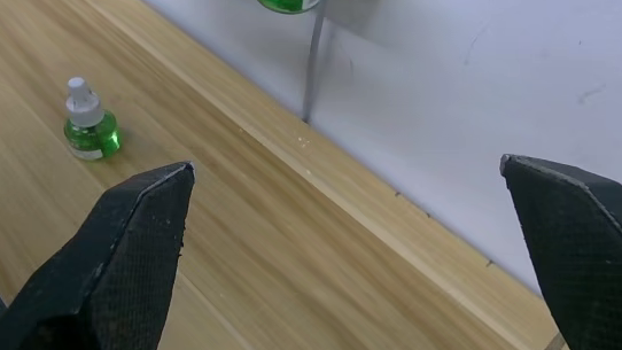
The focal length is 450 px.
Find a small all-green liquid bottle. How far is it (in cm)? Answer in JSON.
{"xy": [91, 126], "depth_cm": 37.8}
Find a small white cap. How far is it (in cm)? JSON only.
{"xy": [84, 103], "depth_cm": 36.7}
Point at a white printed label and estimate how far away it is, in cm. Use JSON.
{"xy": [86, 155], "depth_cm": 38.7}
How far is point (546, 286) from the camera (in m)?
0.085
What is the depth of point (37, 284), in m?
0.060
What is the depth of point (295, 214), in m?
0.385
